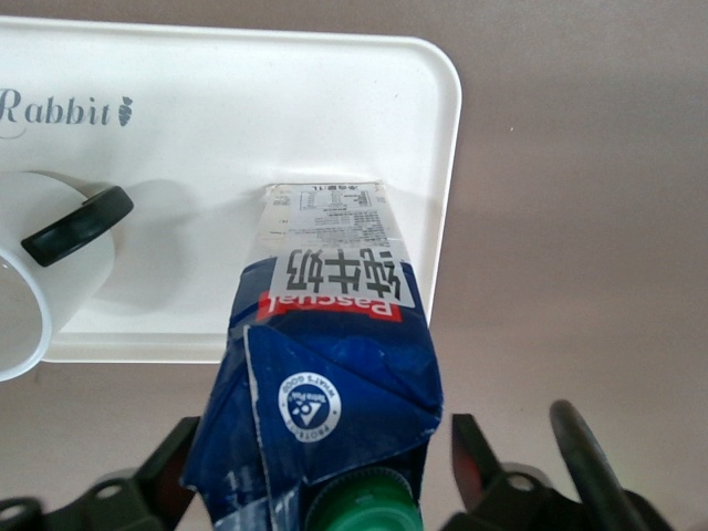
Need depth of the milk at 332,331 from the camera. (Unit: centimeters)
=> 12.4
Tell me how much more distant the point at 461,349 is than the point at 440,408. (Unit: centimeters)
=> 22.3
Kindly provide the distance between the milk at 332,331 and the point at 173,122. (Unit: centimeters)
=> 19.0
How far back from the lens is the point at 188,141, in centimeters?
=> 25.3
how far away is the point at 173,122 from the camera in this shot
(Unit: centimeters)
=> 24.8
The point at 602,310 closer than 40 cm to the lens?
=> yep
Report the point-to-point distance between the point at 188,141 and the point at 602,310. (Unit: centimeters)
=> 32.0
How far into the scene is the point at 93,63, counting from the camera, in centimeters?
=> 23.2
